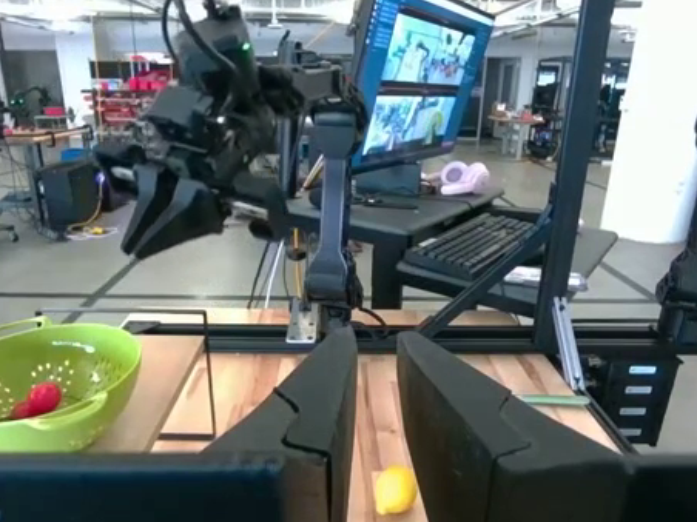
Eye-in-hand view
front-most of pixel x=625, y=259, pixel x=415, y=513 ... Pixel x=415, y=513.
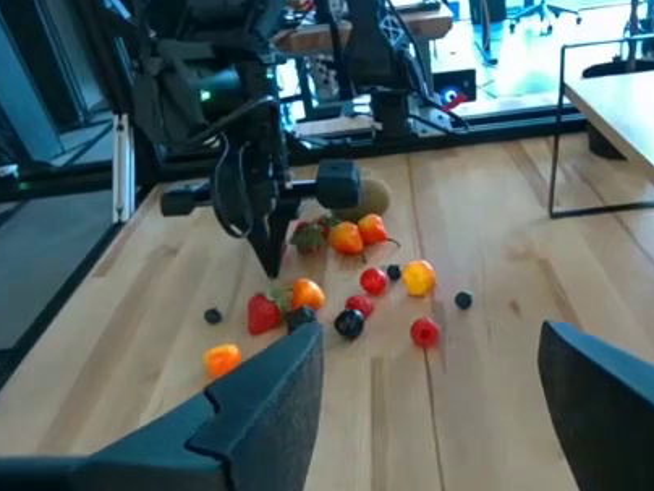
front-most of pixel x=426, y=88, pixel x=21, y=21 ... Pixel x=426, y=88.
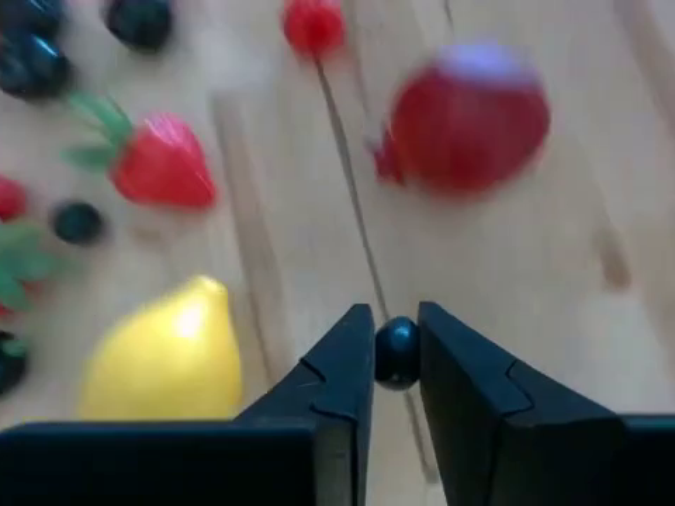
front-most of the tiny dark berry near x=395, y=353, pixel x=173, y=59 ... The tiny dark berry near x=395, y=353.
